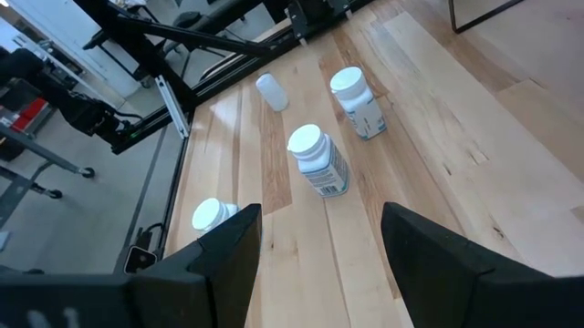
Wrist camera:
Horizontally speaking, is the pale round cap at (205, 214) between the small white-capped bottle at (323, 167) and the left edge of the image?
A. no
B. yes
B
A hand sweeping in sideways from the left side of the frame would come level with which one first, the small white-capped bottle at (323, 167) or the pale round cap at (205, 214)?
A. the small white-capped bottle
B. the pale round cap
B
